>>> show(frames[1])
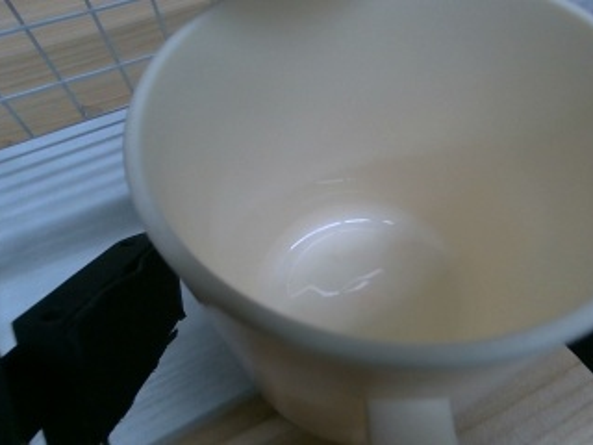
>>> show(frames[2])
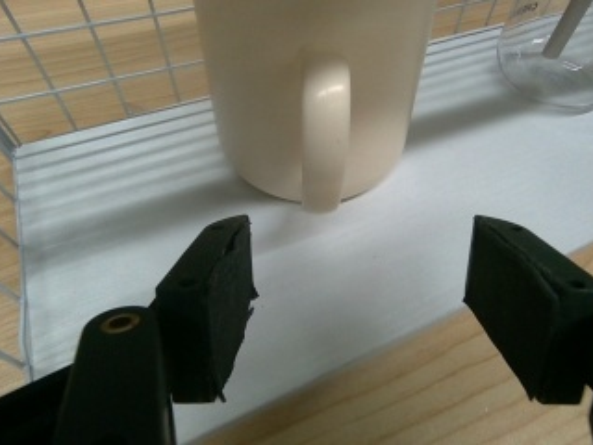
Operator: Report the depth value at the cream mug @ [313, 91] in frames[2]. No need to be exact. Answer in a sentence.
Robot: Along the camera's viewing axis, the cream mug @ [313, 91] in frames[2] is 10 cm out.
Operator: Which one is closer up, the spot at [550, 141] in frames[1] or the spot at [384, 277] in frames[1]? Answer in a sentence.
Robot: Between the spot at [550, 141] in frames[1] and the spot at [384, 277] in frames[1], the one that comes first in depth is the spot at [550, 141] in frames[1].
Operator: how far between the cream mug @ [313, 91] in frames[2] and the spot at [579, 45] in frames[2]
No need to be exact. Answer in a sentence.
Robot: The cream mug @ [313, 91] in frames[2] and the spot at [579, 45] in frames[2] are 17 cm apart.
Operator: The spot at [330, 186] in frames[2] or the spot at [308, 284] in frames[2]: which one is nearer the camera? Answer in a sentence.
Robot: Checking the spot at [330, 186] in frames[2] against the spot at [308, 284] in frames[2], the one with less depth is the spot at [330, 186] in frames[2].
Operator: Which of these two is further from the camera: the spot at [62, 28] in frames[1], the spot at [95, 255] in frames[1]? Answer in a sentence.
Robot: Looking at the spot at [62, 28] in frames[1] and the spot at [95, 255] in frames[1], the one further back is the spot at [62, 28] in frames[1].
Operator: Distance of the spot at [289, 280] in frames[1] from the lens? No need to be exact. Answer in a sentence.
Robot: Seen from the camera, the spot at [289, 280] in frames[1] lies at a depth of 13 cm.
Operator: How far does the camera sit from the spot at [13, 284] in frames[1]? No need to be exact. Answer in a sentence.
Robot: The spot at [13, 284] in frames[1] has a depth from the camera of 15 cm.
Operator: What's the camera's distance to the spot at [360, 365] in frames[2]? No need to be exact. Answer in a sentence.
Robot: Along the camera's viewing axis, the spot at [360, 365] in frames[2] is 15 cm out.
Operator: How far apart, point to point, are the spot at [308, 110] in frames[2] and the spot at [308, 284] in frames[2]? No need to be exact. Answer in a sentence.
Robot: Measured in 3D, the distance from the spot at [308, 110] in frames[2] to the spot at [308, 284] in frames[2] is 7 cm.
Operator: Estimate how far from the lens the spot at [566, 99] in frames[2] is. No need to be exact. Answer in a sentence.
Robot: Relative to the camera, the spot at [566, 99] in frames[2] sits at a depth of 20 cm.
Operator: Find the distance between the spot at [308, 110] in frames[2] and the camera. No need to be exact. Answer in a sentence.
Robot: The spot at [308, 110] in frames[2] appears at a camera distance of 10 cm.
